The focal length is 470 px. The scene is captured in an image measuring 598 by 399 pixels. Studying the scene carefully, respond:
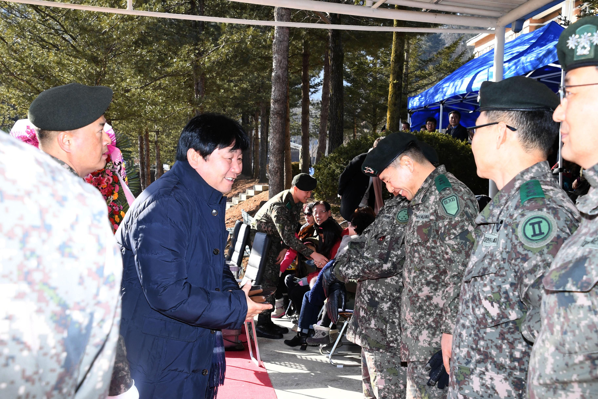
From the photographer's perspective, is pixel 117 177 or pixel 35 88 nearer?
pixel 117 177

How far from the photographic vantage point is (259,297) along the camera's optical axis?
7.20 feet

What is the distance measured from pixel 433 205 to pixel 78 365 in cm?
204

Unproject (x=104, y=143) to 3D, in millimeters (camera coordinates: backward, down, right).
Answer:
(-2043, -243, -853)

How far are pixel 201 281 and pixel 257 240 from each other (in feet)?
9.86

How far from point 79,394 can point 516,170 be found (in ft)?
5.18

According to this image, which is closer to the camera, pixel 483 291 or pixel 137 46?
pixel 483 291

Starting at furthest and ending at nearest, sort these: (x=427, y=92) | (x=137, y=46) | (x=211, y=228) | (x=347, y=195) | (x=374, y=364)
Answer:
(x=137, y=46) → (x=427, y=92) → (x=347, y=195) → (x=374, y=364) → (x=211, y=228)

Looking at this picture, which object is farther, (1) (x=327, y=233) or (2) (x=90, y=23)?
(2) (x=90, y=23)

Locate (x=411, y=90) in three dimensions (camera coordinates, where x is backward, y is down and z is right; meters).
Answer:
(-34.38, -8.04, 8.28)

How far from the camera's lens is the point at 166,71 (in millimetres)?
16344

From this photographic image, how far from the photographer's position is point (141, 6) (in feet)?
53.1

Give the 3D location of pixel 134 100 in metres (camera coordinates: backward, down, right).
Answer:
(-14.61, -3.10, -5.17)

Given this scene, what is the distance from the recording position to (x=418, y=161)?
2555 millimetres

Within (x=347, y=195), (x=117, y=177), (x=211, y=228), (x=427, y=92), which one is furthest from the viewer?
(x=427, y=92)

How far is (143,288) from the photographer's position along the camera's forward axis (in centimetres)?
172

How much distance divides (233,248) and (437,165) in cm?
384

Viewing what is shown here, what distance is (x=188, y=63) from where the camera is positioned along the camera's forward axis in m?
15.7

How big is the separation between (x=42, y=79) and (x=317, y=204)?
1080cm

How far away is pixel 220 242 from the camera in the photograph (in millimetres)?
2027

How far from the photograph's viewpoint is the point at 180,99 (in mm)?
18781

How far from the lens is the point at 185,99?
18.9 meters

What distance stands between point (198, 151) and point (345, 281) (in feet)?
4.76
